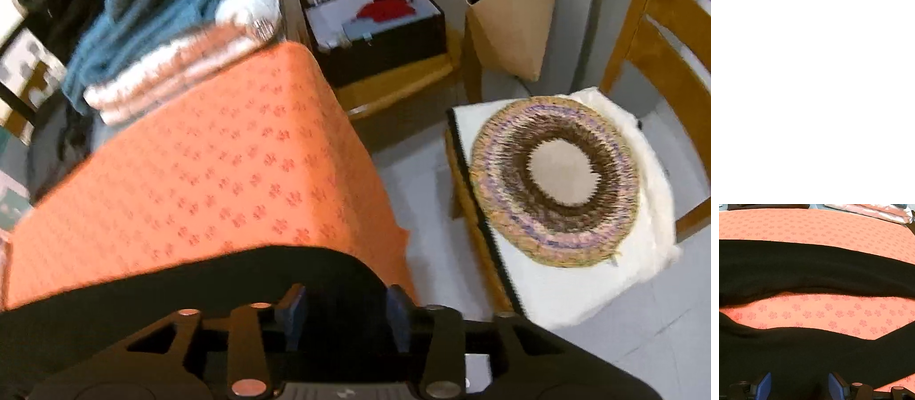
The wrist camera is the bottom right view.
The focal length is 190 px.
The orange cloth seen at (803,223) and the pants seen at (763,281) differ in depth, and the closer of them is the pants.
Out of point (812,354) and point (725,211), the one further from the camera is point (725,211).
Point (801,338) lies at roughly 21.7 centimeters from the camera.
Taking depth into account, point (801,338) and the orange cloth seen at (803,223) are 29.8 centimeters apart.
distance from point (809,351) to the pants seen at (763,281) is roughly 12.0 centimeters
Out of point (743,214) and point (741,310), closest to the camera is point (741,310).
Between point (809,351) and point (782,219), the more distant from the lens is point (782,219).
